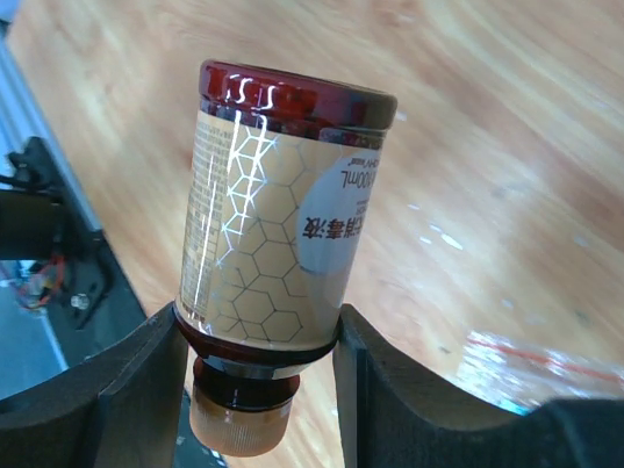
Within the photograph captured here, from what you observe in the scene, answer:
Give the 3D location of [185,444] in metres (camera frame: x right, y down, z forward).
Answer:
(-0.091, 0.151, 0.349)

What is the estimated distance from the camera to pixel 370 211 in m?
0.272

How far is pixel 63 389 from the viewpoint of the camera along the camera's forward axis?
8.0 centimetres

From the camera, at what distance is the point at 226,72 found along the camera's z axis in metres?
0.098

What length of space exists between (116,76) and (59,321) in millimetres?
230

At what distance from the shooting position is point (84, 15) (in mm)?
449

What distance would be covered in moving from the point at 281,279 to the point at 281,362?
0.021m

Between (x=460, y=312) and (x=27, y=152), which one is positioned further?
(x=27, y=152)

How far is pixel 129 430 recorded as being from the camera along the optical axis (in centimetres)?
8.5

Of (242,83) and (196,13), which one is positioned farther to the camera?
(196,13)

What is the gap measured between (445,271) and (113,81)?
0.327 metres

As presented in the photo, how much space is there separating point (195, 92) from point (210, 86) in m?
0.272

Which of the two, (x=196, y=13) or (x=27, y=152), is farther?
(x=27, y=152)

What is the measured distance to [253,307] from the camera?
108 mm

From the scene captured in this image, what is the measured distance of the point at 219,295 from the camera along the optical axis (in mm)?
109

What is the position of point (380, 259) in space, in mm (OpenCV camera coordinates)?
(36, 14, 267)

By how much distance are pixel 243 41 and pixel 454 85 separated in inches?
6.00

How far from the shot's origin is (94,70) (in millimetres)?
436

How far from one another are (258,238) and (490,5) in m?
0.197

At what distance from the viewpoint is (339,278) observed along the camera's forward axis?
0.376 ft

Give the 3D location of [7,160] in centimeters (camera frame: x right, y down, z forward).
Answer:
(-30.8, -7.4, 48.6)

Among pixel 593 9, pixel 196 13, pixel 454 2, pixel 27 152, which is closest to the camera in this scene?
pixel 593 9

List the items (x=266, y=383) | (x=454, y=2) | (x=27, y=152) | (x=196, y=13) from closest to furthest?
(x=266, y=383) → (x=454, y=2) → (x=196, y=13) → (x=27, y=152)
